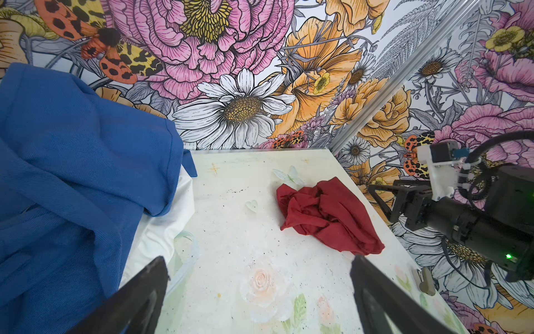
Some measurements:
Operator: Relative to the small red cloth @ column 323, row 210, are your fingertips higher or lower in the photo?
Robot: lower
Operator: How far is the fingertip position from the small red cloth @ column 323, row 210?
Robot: 43.8 centimeters
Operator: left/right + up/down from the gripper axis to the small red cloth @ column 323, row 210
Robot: right: 17.0 centimeters and down: 24.3 centimeters
